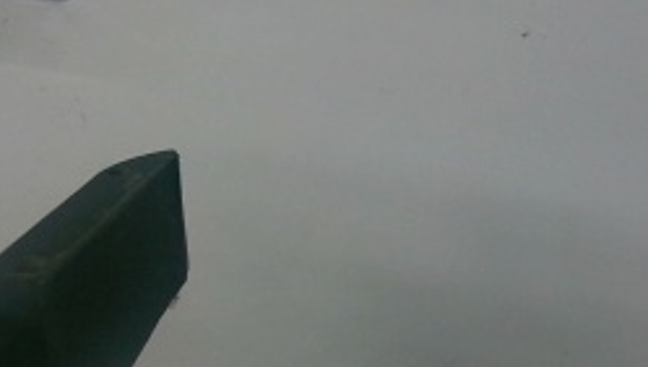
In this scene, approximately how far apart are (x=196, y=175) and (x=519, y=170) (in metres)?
0.101

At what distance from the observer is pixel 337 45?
207 mm

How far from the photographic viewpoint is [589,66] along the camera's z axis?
7.41 inches

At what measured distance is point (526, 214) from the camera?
162 millimetres

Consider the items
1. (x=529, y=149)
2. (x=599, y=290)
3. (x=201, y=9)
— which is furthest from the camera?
(x=201, y=9)

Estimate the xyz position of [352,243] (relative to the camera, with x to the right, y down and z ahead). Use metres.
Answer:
(0.009, 0.017, 0.165)

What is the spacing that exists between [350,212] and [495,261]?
44 mm

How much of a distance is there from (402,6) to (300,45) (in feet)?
0.141

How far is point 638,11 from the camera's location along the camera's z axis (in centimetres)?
19.9

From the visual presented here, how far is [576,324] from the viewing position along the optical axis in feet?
0.474

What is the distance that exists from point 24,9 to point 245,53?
101 mm

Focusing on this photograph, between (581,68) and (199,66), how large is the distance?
5.39 inches

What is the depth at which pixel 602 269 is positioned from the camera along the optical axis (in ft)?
0.496

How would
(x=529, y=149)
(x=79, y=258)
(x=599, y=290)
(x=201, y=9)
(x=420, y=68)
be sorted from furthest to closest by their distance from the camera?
(x=201, y=9) > (x=420, y=68) > (x=529, y=149) > (x=599, y=290) > (x=79, y=258)

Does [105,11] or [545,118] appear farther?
[105,11]

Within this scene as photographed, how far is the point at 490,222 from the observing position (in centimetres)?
16.2

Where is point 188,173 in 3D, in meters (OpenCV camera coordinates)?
(-0.043, -0.004, 0.185)

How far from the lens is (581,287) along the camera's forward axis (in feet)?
0.490

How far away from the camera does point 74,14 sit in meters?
0.232

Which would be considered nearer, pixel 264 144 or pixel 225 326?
pixel 225 326

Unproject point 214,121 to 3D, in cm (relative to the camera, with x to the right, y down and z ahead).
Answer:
(-3.7, -2.1, 19.4)

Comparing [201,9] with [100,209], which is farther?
[201,9]

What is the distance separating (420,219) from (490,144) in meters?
0.035
